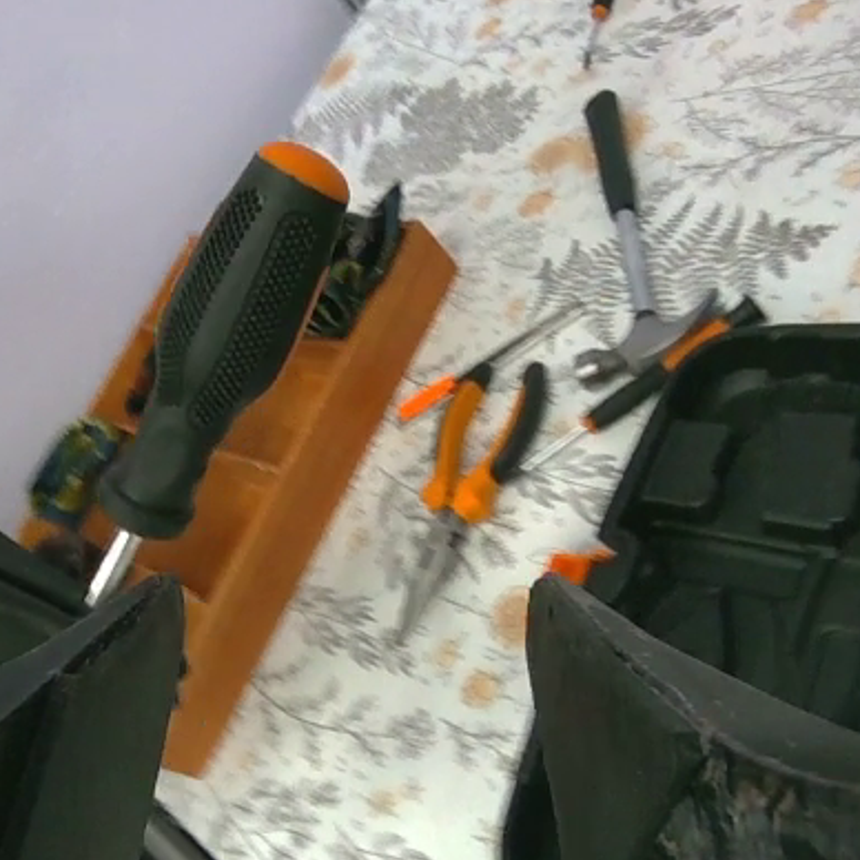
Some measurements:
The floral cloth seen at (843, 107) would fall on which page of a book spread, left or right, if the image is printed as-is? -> right
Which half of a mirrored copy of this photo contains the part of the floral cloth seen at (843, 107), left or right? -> left
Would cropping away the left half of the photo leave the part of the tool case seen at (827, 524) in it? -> yes
